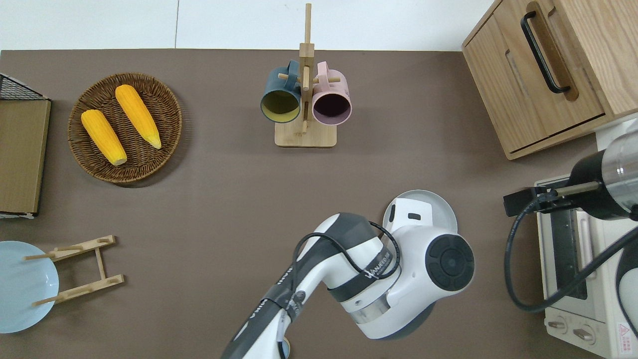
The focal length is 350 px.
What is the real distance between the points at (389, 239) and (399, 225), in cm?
3.3
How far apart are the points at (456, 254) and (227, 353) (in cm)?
28.5
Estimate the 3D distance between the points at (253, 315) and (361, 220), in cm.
17.6
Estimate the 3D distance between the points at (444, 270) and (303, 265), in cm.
16.7
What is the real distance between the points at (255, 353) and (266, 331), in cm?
2.3
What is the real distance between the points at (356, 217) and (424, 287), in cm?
12.0
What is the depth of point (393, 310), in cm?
42.7
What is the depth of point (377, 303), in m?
0.429
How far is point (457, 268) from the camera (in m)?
0.412
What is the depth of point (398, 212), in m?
0.566
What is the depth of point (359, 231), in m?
0.445
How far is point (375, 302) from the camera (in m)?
0.430
